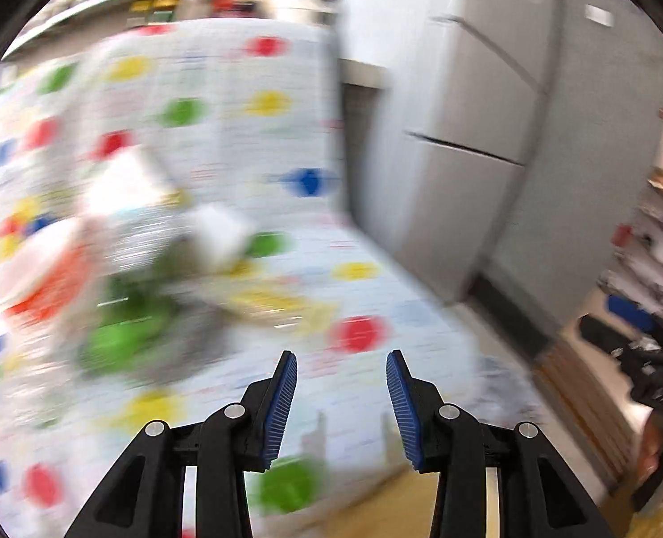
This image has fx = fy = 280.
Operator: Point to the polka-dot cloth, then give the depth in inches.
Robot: (x=355, y=237), 16 inches
